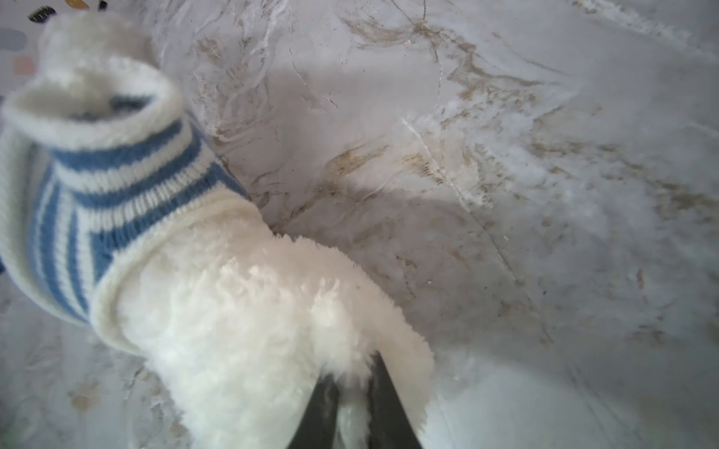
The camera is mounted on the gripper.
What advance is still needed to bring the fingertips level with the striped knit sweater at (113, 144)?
Measured along the approach axis, the fingertips are short of the striped knit sweater at (113, 144) by 3.8 cm.

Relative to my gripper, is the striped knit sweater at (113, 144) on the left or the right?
To grasp the striped knit sweater at (113, 144), the jaws have to slide left.

